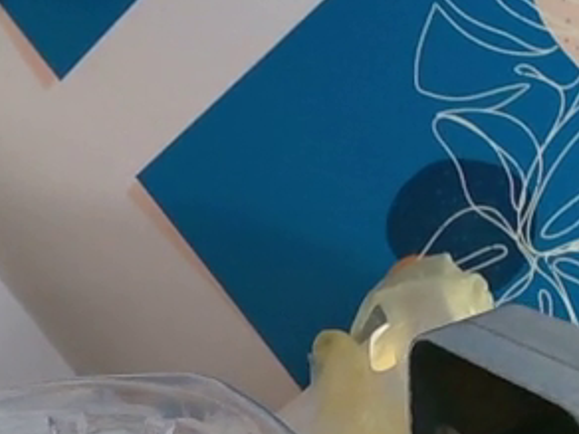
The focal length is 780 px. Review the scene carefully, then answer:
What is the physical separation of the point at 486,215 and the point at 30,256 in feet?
1.334

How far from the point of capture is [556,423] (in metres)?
0.122

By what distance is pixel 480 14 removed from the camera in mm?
611

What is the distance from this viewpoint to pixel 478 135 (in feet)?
2.030

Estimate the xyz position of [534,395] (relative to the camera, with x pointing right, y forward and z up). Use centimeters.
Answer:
(3.8, 12.5, -2.8)

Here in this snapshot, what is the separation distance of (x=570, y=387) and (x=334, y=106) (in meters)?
0.529

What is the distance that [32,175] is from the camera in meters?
0.710

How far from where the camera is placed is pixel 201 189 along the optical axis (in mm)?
673

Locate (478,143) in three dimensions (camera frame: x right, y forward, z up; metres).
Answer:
(0.140, 0.619, 0.053)

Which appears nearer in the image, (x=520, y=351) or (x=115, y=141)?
(x=520, y=351)

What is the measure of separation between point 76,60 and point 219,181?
0.554 feet

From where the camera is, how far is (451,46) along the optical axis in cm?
61.8

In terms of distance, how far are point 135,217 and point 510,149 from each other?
31.2 centimetres

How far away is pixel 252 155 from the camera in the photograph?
26.00 inches

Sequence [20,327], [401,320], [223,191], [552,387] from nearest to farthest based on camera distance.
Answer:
[552,387], [401,320], [20,327], [223,191]

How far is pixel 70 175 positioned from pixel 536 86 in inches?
15.39

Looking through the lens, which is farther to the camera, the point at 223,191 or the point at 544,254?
the point at 223,191

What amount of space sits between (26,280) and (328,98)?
12.93 inches

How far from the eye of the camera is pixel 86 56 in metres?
0.685

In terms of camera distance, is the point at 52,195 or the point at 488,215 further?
the point at 52,195

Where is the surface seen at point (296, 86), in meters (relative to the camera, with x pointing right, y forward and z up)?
(0.003, 0.647, 0.104)

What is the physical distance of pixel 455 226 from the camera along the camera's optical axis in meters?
0.629

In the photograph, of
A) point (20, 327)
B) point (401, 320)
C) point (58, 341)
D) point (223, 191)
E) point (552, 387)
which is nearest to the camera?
point (552, 387)
